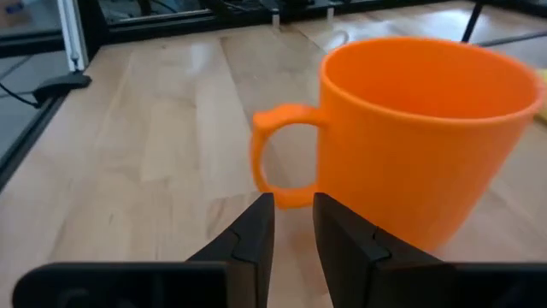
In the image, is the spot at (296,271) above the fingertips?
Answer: No.
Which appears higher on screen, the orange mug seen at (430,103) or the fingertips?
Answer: The orange mug seen at (430,103).
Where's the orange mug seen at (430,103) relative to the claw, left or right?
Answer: Right.
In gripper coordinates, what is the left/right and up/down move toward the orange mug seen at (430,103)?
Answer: 7.7 cm right, 2.8 cm up.
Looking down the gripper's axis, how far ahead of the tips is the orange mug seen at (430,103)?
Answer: 5.8 cm.
